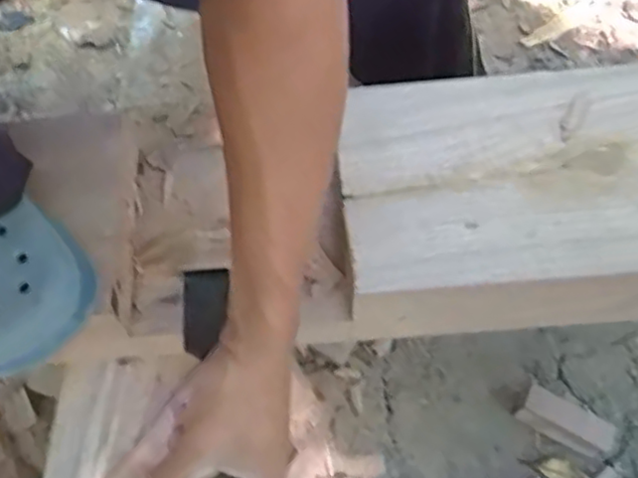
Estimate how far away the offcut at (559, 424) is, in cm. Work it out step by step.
Edge pixels: (525, 400), (613, 448)
Actual size ≈ 11.9 cm
Size in pixels = √((613 − 525)² + (448 − 400)²) = 100 px
Focal length ≈ 660 px
Depth = focal length × actual size / size in pixels = 660 × 11.9 / 100 = 78.5 cm
